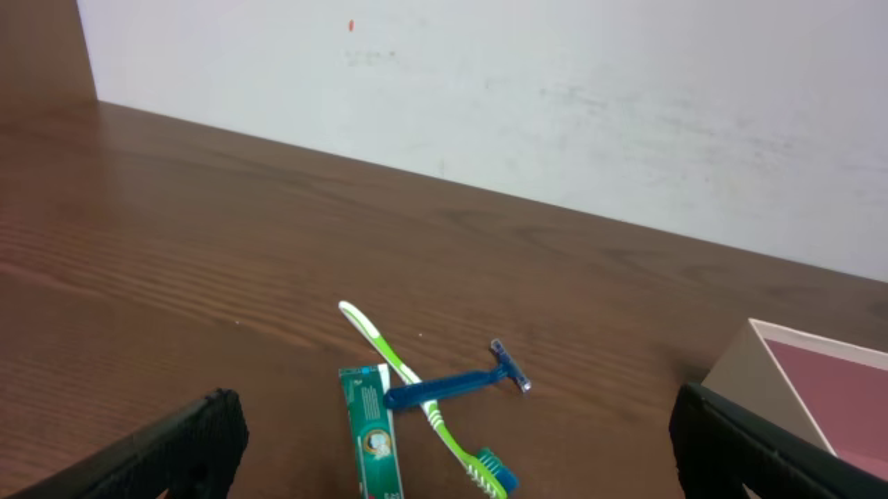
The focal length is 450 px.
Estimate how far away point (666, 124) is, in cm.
54.4
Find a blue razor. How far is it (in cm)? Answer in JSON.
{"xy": [408, 395], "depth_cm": 28.5}
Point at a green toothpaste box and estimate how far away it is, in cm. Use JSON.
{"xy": [365, 381], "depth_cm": 29.1}
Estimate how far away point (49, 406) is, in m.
0.250
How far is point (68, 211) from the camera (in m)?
0.403
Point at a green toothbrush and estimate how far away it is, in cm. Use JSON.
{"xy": [476, 465], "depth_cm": 25.9}
